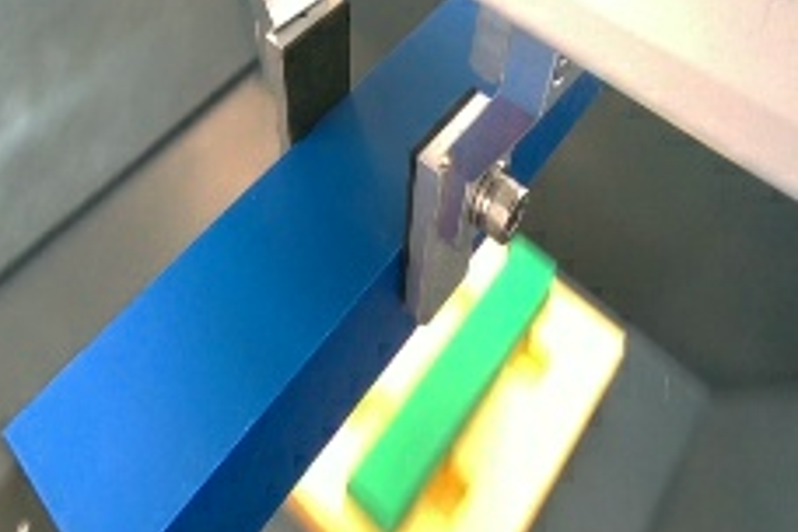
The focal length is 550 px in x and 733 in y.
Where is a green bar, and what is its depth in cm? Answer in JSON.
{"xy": [393, 474], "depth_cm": 34.5}
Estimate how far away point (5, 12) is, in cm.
50.9
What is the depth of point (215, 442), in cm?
10.5
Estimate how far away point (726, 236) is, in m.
0.391
